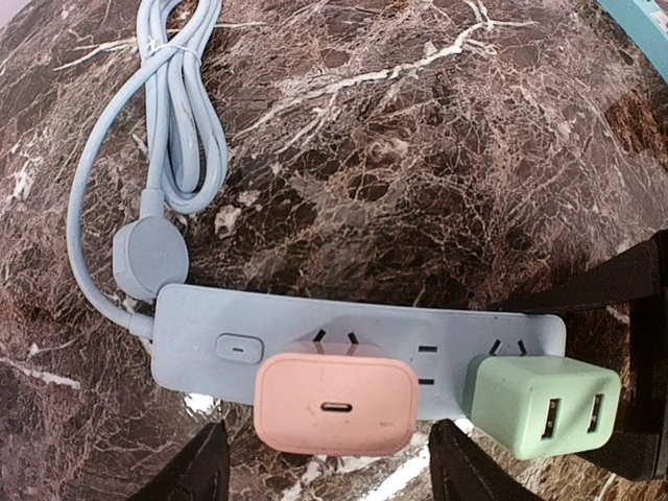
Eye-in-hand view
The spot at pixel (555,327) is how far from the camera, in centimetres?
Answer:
12.6 cm
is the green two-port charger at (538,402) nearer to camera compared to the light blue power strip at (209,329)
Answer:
Yes
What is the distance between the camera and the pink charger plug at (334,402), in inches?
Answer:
3.4 in
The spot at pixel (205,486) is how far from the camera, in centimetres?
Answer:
7.4 cm
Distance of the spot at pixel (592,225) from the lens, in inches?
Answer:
6.5 in
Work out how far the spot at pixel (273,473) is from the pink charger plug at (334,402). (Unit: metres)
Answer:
0.092 m
